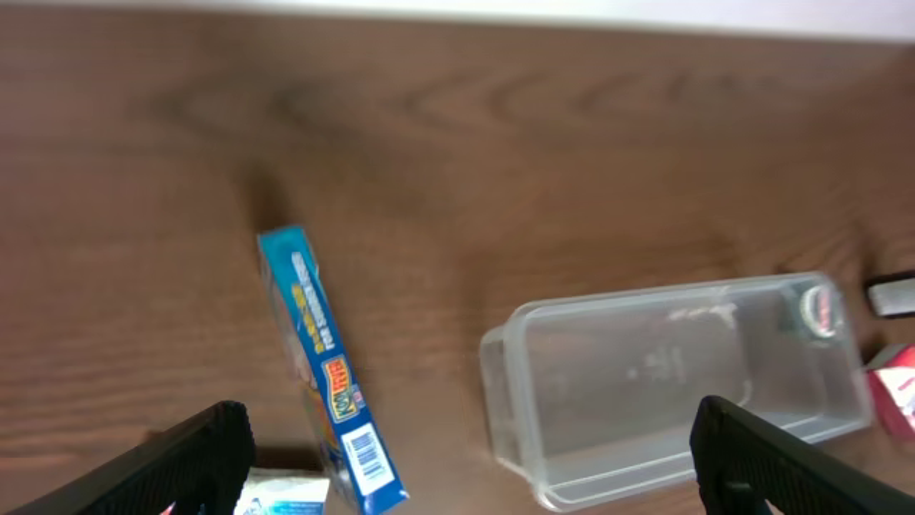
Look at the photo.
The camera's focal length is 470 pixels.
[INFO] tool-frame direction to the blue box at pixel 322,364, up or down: down
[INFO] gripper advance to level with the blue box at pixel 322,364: 13.1 centimetres
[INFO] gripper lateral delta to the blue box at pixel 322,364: left by 7.5 centimetres
